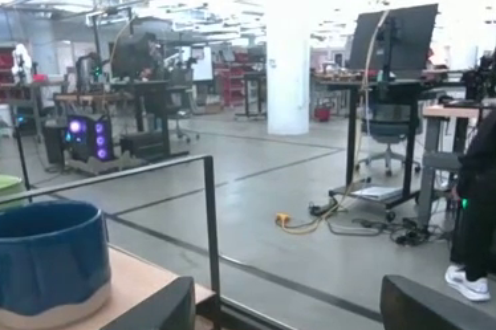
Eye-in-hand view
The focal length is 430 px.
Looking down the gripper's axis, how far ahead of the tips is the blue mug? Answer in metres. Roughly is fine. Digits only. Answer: 0.21
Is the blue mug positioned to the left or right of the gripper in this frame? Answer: left
